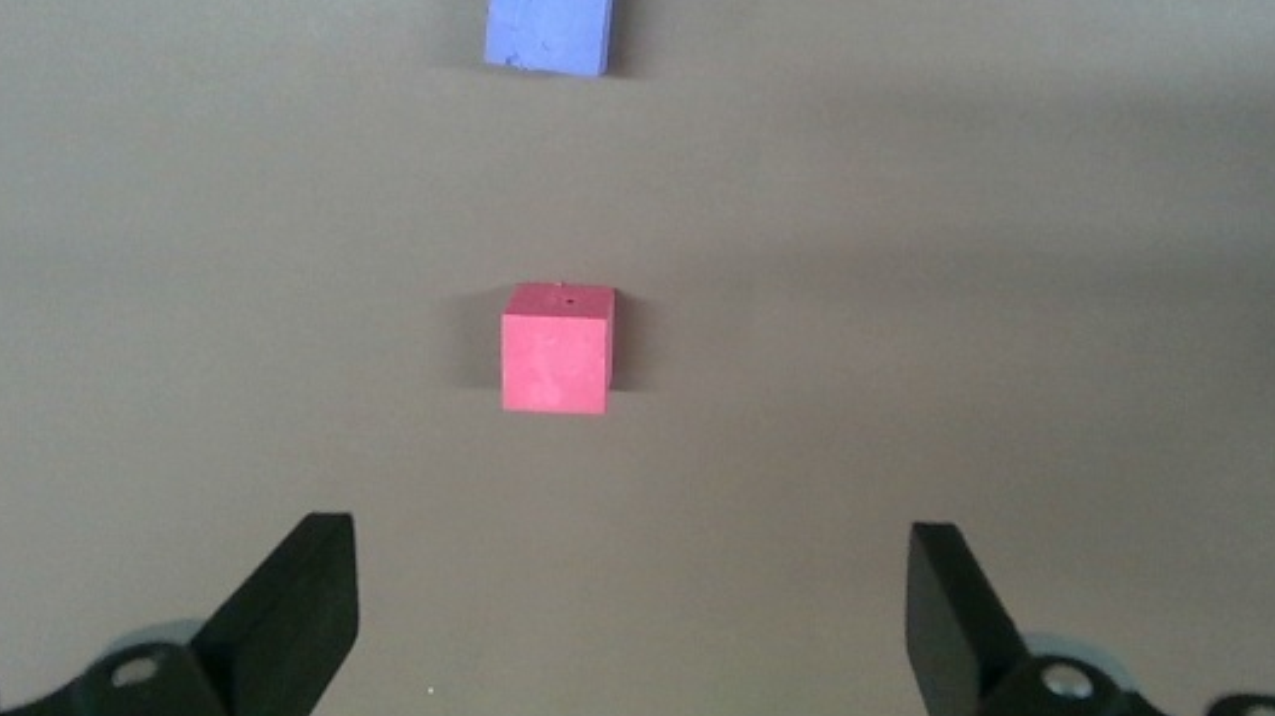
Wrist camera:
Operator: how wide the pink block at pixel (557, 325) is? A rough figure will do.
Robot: 62 millimetres.
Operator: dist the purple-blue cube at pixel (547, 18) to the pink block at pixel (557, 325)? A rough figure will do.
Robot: 171 millimetres.
